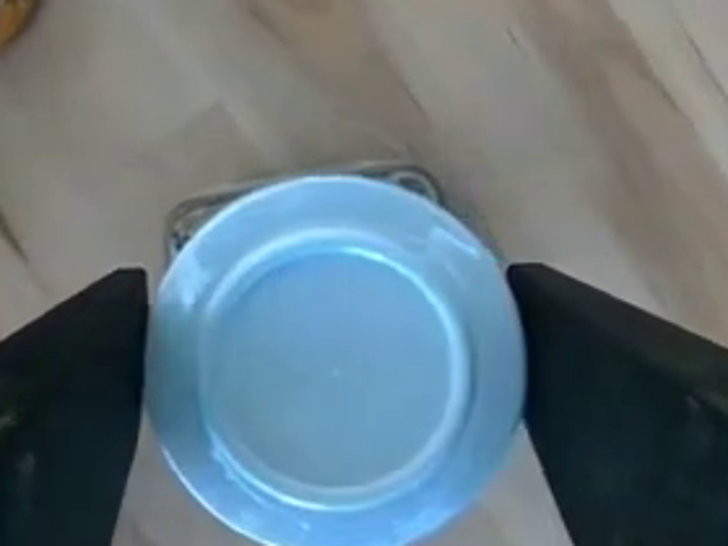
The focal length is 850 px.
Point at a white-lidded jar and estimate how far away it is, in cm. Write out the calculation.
Position in the image: (334, 362)
Edge pixels: (146, 384), (524, 345)
Size in the image = √((524 − 146)² + (384 − 345)²) = 380 px
Physical size ≈ 4.3 cm
Distance = focal length × physical size / size in the image = 850 × 4.3 / 380 = 9.6 cm
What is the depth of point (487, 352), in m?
0.093
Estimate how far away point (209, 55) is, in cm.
20.6
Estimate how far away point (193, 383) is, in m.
0.094
